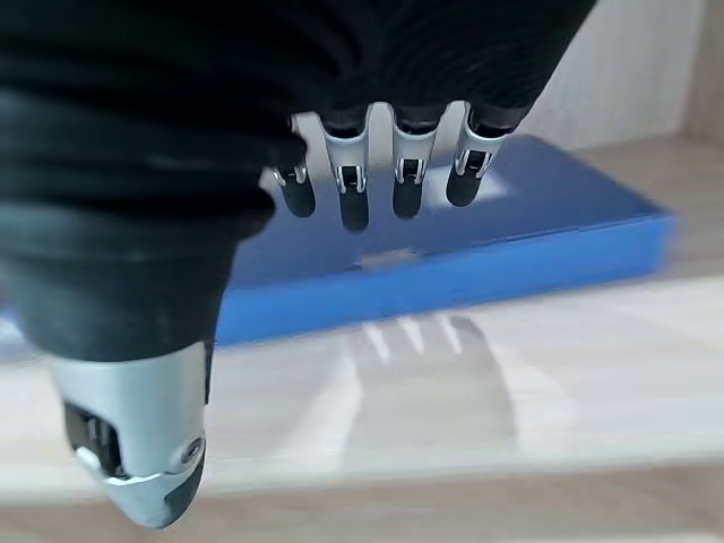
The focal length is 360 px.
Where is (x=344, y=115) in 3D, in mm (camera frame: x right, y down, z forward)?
(0, -54, 112)

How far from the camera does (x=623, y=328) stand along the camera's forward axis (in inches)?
7.56

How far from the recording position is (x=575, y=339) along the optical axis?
0.637 feet

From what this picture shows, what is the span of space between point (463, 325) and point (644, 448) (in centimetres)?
9.9

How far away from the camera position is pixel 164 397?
65mm

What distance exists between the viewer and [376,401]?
19.1 centimetres

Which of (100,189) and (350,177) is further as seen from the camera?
(350,177)

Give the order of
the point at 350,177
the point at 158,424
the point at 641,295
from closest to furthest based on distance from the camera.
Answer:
the point at 158,424, the point at 350,177, the point at 641,295

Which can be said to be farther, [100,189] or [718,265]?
[718,265]

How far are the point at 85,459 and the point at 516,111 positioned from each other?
0.124 metres

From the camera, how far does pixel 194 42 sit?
1.63 inches

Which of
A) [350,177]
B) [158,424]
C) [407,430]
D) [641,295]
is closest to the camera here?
[158,424]

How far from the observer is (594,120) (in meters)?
0.362

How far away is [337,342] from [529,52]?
0.189 metres

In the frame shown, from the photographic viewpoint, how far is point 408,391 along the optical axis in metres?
0.191

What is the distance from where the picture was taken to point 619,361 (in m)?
0.178

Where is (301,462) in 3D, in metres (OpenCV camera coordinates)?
(-0.021, 0.085, 0.174)

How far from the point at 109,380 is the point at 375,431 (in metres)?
0.141

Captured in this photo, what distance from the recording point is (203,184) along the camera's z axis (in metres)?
0.050

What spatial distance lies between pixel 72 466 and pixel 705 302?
365 mm

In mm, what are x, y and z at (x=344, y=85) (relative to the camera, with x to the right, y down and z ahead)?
(0, -38, 67)

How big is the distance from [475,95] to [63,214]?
0.081 metres

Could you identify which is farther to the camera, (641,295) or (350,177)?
(641,295)
